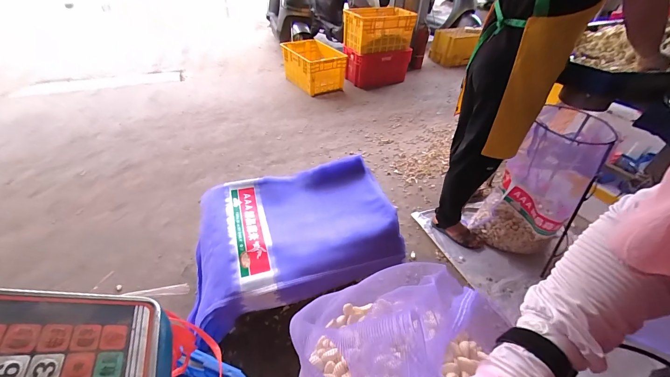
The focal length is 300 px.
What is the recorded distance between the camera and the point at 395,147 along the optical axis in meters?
2.07

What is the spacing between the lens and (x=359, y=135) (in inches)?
86.65

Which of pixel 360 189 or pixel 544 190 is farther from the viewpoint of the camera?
pixel 544 190

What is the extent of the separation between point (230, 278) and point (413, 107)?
82.36 inches

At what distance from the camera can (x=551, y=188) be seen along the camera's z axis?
1377 mm

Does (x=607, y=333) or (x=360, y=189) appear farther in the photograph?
(x=360, y=189)

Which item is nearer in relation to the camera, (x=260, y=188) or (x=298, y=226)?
(x=298, y=226)

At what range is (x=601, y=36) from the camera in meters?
1.20

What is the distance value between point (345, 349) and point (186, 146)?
1949 mm

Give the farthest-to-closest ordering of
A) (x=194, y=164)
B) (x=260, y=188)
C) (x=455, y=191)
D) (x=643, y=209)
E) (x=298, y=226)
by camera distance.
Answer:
(x=194, y=164)
(x=455, y=191)
(x=260, y=188)
(x=298, y=226)
(x=643, y=209)

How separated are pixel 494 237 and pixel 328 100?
1738mm

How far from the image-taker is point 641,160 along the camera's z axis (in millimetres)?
1478

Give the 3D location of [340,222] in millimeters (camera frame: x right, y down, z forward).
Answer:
(20, 126, 1102)

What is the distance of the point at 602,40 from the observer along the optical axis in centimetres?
118.0

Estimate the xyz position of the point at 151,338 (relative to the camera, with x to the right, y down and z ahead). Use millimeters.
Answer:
(-153, 126, 248)

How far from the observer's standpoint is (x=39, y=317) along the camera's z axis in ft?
0.69

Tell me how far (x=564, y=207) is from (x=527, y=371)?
4.581ft

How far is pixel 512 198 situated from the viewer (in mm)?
1311

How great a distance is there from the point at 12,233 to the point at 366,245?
171.3 cm

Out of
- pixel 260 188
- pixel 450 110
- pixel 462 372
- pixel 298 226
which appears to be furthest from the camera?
pixel 450 110

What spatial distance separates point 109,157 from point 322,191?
58.34 inches

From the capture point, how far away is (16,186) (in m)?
1.56

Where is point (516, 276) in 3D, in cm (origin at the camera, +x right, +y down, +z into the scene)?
(81.5, 39.6, 132.9)
